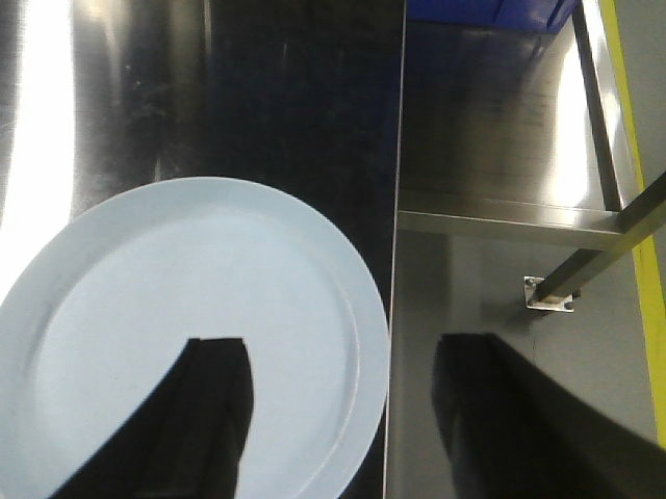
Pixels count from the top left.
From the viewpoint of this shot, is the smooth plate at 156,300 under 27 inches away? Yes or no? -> yes
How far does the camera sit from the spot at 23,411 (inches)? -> roughly 9.5 inches
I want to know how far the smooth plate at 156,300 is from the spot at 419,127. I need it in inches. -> roughly 27.7 inches
